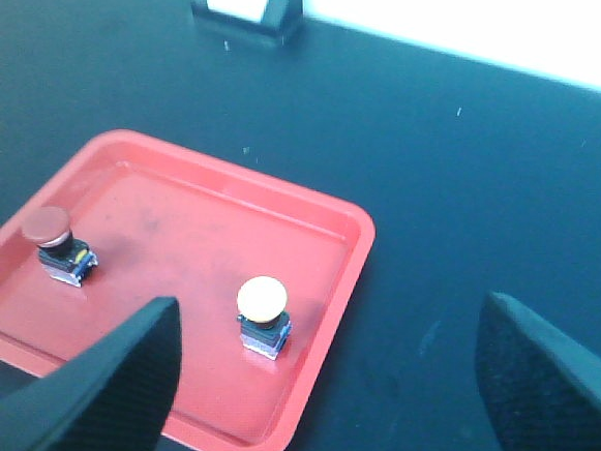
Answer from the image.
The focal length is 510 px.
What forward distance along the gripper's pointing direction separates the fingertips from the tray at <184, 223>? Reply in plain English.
The forward distance from the fingertips along the approach axis to the tray at <184, 223> is 15.5 inches.

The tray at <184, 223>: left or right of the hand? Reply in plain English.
In this image, the tray at <184, 223> sits on the gripper's left.

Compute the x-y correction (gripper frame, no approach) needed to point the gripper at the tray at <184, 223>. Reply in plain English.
The in-plane displacement from the gripper axis to the tray at <184, 223> amounts to 5.8 inches to the left and 5.5 inches down.

